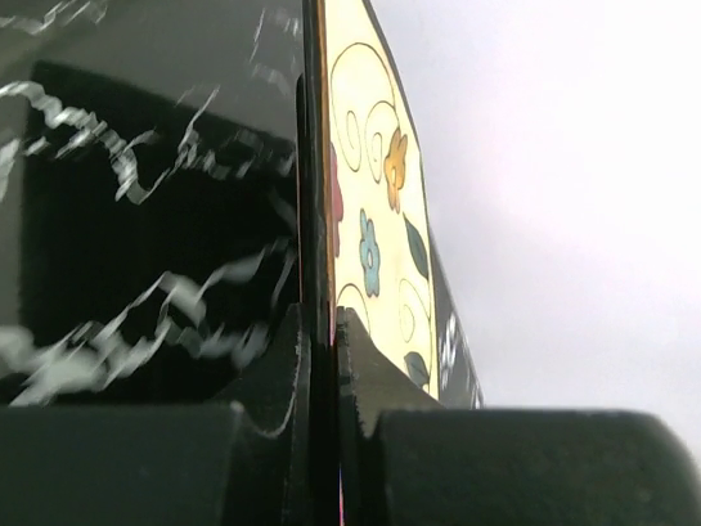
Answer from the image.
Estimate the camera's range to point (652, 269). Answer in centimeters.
~36 centimeters
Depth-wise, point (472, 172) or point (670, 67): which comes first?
point (670, 67)
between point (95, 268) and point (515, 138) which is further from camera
point (515, 138)
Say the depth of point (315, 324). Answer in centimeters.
~11 centimeters
